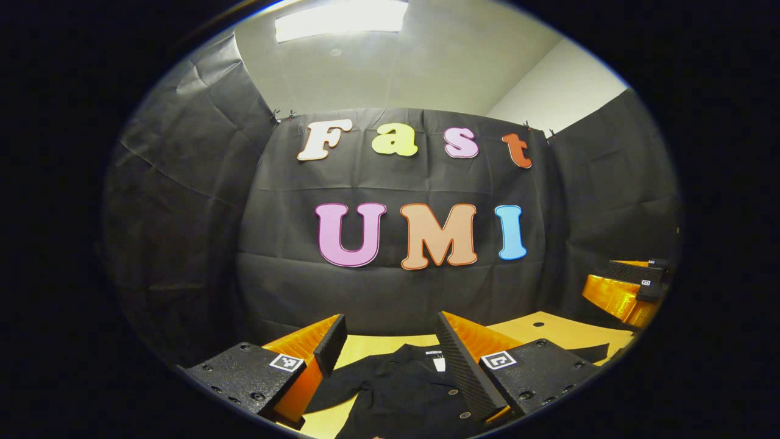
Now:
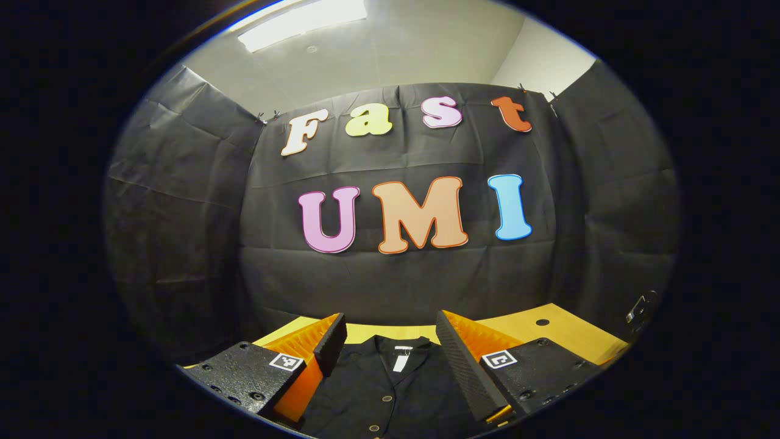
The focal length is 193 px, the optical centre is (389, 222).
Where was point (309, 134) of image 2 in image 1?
[331, 142]
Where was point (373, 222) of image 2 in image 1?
[397, 240]
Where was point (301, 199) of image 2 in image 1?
[319, 209]
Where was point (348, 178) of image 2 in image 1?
[374, 194]
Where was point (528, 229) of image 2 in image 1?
[523, 251]
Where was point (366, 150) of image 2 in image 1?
[391, 169]
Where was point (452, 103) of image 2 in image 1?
[471, 136]
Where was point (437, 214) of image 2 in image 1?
[455, 236]
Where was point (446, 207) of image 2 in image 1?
[462, 230]
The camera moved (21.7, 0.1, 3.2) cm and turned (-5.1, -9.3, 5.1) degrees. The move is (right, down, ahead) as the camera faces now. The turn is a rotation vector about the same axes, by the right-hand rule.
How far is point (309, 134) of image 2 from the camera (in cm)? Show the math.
Same point in image 1: (331, 142)
Lens distortion: too large to triangulate
Estimated depth: about 85.5 cm
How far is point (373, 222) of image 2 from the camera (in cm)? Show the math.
Same point in image 1: (397, 240)
Lens distortion: small
Corrected for the turn = (397, 240) rotated by (5.1, 9.3, -5.1) degrees = (430, 221)
Shift in x = 430 - 373 = 57 px
Pixels from centre = 430 - 389 = 41 px
Depth = (focal length * move right - pixels from centre * move ahead) / shift = (193 * 21.7 - 41 * 3.2) / 57 = (4188.1 - 131.2) / 57 = 4056.9 / 57 = 71.2 cm
